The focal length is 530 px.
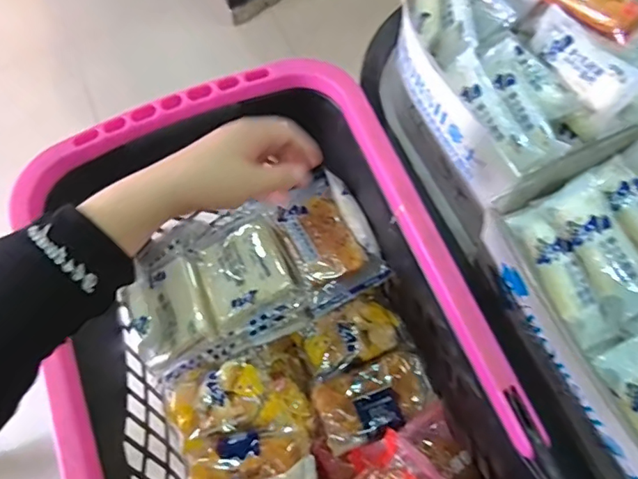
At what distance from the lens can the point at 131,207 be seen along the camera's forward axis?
1.143ft

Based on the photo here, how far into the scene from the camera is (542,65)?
1.640 ft

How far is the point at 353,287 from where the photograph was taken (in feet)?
1.992

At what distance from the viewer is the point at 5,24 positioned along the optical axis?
5.899ft

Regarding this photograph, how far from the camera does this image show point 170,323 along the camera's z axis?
0.620m

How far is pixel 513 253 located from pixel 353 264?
20.3cm

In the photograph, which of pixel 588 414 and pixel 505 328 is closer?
pixel 588 414

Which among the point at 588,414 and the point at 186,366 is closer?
the point at 588,414

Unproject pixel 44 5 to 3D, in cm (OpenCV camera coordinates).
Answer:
(-95.1, -81.3, 182.4)

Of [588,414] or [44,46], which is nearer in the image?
[588,414]

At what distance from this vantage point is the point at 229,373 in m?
0.614

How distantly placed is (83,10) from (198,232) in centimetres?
150.4

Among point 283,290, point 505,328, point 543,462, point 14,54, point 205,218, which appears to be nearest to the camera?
point 543,462

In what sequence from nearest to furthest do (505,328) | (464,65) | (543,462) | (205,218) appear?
(543,462) < (464,65) < (505,328) < (205,218)

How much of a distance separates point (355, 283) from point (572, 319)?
0.798 feet

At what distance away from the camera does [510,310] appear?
50.0 cm

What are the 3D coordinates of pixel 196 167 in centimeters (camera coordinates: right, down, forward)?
(-8.4, -4.9, 35.8)

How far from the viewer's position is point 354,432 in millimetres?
586

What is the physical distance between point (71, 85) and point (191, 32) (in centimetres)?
46.2

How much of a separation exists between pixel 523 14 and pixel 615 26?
0.290 ft

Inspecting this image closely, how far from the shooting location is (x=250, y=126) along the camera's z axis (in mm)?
374

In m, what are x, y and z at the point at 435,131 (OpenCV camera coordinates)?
(0.119, -0.111, 0.536)

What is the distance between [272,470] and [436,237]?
31.1 cm
